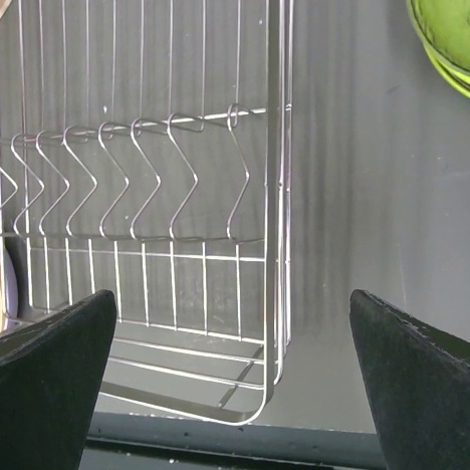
Would a 50 centimeters advance of the TCP along its approach vector fall short of the dish rack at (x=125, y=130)? (yes/no)
Answer:
No.
How much lateral travel brings the tool tip in line with the dish rack, in centimetres?
Answer:
Should be 10.6 centimeters to the left.
